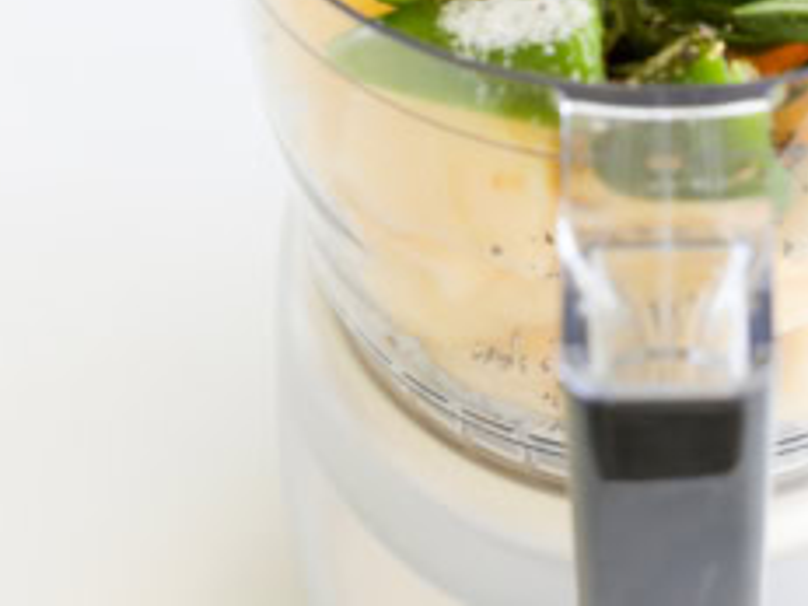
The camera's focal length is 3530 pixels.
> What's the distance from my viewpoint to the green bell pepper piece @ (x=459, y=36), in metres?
Approximately 0.480 m.
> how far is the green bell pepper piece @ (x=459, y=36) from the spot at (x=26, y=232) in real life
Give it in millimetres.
Approximately 191 mm.
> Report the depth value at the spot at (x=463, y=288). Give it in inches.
Approximately 20.0 in.
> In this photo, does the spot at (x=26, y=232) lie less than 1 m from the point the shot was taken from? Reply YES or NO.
YES.
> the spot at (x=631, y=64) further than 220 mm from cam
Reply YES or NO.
YES.
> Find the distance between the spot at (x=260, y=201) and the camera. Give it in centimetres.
Approximately 65.4 cm.
